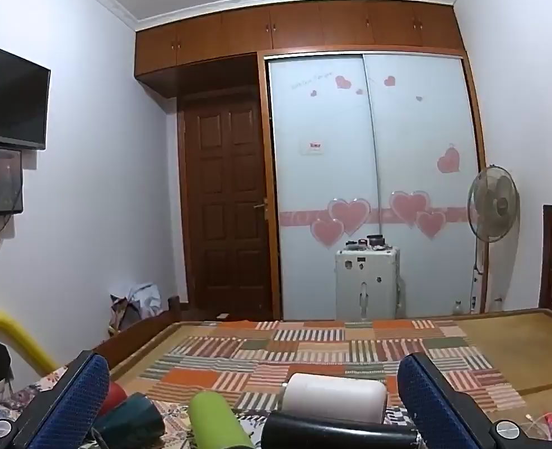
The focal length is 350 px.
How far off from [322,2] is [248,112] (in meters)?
1.169

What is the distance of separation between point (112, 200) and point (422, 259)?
6.866 ft

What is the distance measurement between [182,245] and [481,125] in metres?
2.665

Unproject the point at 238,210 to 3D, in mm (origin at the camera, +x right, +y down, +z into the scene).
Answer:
(-324, -122, 2978)

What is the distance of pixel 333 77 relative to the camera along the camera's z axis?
224.1 centimetres

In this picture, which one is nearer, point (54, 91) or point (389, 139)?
point (54, 91)

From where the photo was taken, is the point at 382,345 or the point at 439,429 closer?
the point at 439,429

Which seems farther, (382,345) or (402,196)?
(402,196)

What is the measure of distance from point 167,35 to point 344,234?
2022 mm

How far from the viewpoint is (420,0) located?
2.066 m

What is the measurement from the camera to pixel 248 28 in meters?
2.266

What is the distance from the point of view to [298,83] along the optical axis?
228.0 centimetres

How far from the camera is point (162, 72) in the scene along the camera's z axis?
2430 mm

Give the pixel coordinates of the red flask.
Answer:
(116, 393)

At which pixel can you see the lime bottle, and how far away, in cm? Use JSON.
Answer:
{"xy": [225, 440], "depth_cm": 31.2}

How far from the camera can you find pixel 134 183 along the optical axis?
2.394 meters

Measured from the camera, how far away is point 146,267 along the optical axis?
2.528 meters

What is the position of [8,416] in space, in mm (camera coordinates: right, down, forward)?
(-552, 383, 473)

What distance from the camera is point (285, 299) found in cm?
233.9
